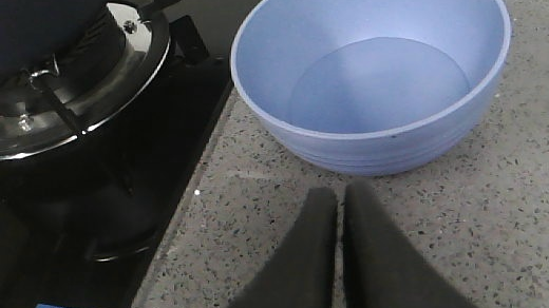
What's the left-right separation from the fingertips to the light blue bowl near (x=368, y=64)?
0.8 inches to the right
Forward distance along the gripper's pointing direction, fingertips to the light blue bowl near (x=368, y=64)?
9.0 inches
